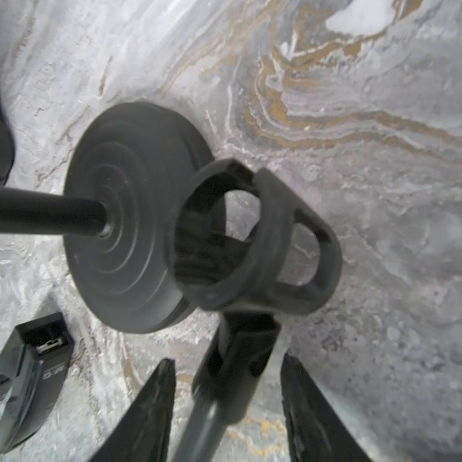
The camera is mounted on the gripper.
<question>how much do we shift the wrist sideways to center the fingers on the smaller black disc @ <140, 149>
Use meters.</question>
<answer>0.044 m left</answer>
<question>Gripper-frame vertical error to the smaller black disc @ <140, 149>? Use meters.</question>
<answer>0.063 m up</answer>
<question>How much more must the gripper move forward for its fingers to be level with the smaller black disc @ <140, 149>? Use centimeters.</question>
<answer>about 6.2 cm</answer>
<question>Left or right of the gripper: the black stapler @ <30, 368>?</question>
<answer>left</answer>
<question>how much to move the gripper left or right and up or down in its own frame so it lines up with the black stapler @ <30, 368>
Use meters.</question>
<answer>0.134 m left, 0.067 m down</answer>
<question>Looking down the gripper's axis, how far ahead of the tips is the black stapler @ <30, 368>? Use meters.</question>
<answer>about 0.050 m</answer>
